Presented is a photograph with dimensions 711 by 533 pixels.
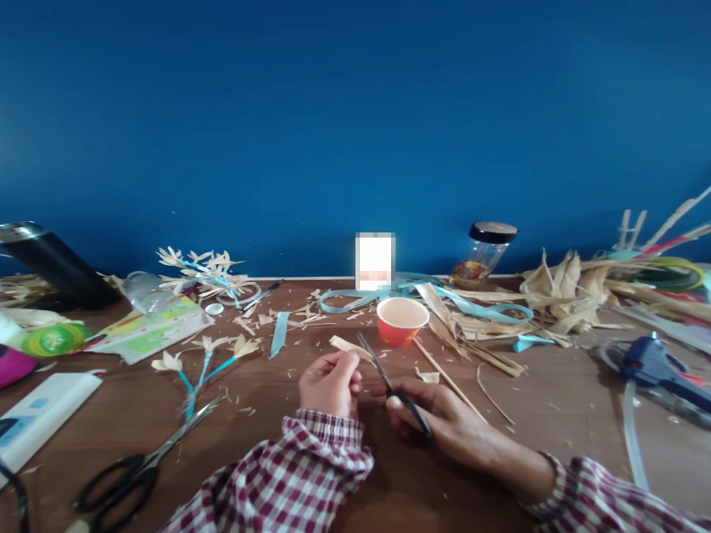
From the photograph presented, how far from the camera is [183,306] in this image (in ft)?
1.393

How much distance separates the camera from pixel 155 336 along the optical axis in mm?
357

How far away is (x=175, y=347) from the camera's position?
34.6cm

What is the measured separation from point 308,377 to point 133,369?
0.914ft

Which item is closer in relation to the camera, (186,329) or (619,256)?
(186,329)

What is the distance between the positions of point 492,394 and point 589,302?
267 millimetres

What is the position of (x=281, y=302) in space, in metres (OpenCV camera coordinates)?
(-0.152, 0.097, 0.463)

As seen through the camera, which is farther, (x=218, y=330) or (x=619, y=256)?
(x=619, y=256)

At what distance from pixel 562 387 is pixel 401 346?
0.704 feet

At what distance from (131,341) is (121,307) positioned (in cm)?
13.7

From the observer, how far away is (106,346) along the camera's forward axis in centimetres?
33.4

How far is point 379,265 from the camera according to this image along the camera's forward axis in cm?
47.8

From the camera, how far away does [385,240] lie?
47.9 centimetres

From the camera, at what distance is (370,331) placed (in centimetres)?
40.2

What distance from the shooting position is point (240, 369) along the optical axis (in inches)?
12.87

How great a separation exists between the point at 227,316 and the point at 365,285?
279mm

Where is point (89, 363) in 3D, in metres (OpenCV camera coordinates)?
(-0.405, 0.198, 0.314)

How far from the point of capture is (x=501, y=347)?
15.34 inches

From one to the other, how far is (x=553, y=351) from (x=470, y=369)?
6.00 inches

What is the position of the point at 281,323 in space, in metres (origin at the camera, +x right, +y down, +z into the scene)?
(-0.133, 0.136, 0.404)
